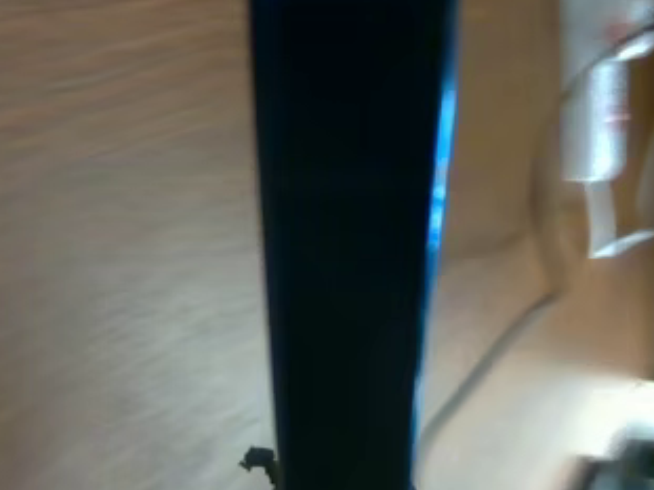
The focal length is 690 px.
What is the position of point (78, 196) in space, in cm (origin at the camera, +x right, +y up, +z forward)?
(-7.6, 1.5, 21.5)

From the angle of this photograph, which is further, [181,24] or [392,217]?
[181,24]

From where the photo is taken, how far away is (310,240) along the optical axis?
1.78 inches

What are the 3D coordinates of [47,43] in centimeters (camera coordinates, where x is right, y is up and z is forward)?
(-8.1, 5.8, 20.3)

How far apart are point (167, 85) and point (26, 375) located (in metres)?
0.10

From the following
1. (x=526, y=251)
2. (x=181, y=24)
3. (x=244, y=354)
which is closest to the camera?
(x=181, y=24)

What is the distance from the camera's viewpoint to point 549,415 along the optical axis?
59.7 centimetres

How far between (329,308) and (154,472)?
0.22m

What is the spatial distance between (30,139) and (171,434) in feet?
0.38

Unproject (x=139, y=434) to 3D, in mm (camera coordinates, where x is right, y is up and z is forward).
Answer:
(-66, -67, 241)

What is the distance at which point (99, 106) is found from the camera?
218 millimetres

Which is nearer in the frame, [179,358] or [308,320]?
[308,320]

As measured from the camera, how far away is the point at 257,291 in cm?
28.2

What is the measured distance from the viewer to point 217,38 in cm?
25.4

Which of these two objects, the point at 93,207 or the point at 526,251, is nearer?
the point at 93,207

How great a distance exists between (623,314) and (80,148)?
706 mm

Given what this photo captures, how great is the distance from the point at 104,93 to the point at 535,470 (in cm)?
50.2

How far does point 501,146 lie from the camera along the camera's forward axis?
0.46 metres

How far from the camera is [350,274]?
0.05 m

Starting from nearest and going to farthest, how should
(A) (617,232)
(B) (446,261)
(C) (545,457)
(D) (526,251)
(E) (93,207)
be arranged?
(E) (93,207), (B) (446,261), (D) (526,251), (C) (545,457), (A) (617,232)

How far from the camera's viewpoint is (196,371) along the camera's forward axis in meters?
0.26

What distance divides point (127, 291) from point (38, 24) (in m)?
0.09

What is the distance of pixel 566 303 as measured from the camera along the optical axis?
0.60 m
